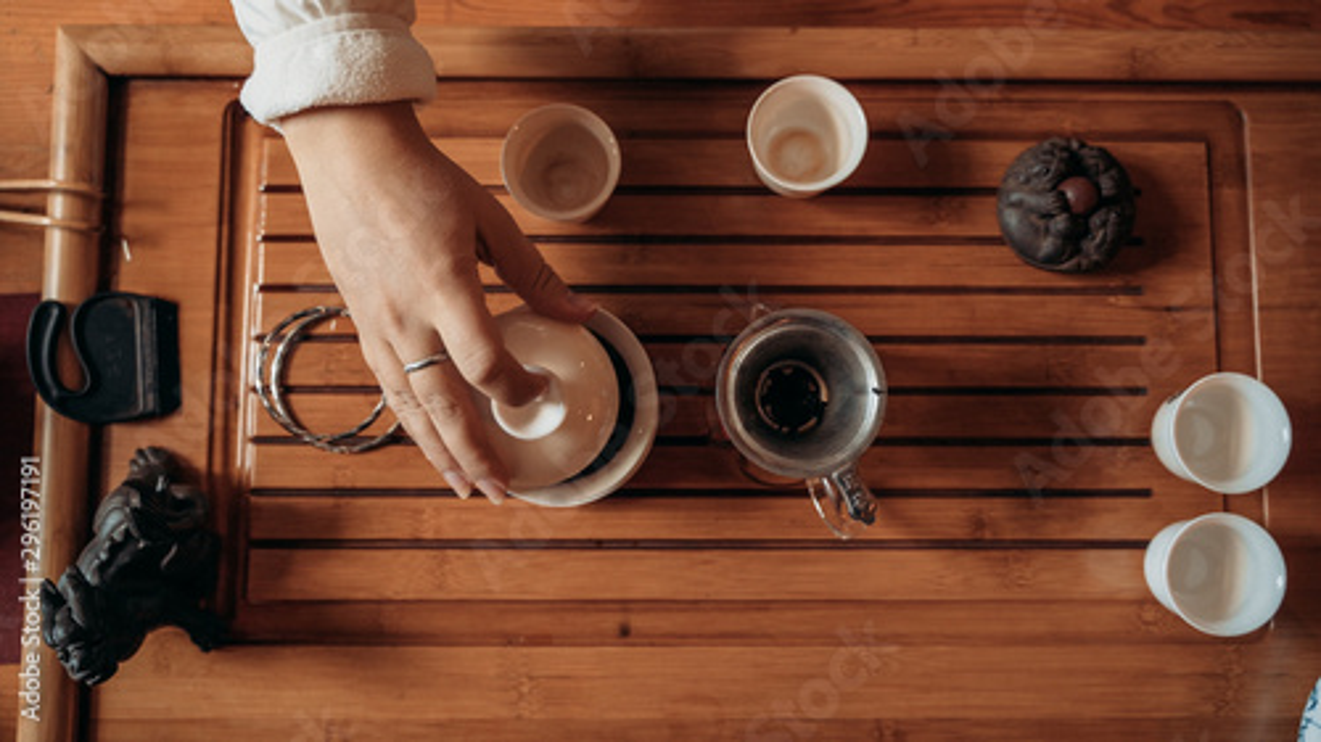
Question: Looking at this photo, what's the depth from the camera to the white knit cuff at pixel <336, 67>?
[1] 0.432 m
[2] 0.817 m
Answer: 1

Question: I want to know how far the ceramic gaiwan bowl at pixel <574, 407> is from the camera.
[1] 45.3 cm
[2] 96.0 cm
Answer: 1

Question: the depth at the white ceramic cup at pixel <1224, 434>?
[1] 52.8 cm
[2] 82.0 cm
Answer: 1

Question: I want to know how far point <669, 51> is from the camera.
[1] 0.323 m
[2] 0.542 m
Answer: 2

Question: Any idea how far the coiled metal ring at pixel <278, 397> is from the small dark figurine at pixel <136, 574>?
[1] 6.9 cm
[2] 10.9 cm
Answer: 2

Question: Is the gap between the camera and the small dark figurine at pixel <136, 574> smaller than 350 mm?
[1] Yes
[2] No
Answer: 2

